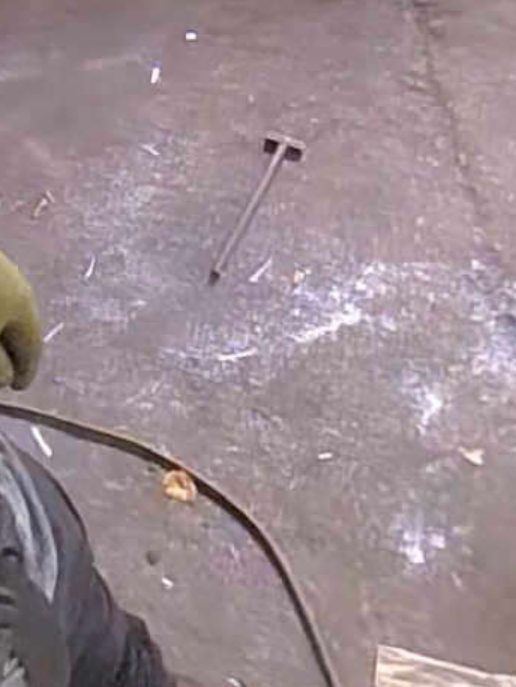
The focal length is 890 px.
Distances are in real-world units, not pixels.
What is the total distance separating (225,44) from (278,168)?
0.38m

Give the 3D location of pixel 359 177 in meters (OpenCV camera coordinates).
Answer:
(0.198, -0.334, 1.796)

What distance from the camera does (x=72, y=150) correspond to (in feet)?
5.87

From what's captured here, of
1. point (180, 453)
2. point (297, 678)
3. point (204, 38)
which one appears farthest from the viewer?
point (204, 38)

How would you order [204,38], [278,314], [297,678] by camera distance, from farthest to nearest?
[204,38], [278,314], [297,678]

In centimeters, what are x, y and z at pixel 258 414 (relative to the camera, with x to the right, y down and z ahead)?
(-0.4, 11.5, 153.5)

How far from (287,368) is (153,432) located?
25.9cm

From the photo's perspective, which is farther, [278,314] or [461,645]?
[278,314]

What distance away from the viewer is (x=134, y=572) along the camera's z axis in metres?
1.38

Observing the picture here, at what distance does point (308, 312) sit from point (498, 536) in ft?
1.55

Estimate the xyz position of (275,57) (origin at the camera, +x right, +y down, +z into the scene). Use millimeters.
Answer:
(39, -641, 1954)

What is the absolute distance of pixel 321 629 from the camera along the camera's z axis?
137.1 cm

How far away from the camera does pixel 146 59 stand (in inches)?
77.34

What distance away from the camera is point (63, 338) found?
5.173 feet

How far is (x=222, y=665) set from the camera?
133.5 cm

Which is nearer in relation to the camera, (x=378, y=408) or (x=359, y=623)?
(x=359, y=623)

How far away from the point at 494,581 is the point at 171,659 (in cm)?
48.3

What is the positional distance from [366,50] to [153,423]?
100.1cm

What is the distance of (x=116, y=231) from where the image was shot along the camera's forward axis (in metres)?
1.71

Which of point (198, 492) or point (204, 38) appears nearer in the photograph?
point (198, 492)

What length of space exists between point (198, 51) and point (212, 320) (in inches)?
27.70

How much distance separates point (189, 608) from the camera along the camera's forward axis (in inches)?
54.04

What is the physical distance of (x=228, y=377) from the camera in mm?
1565
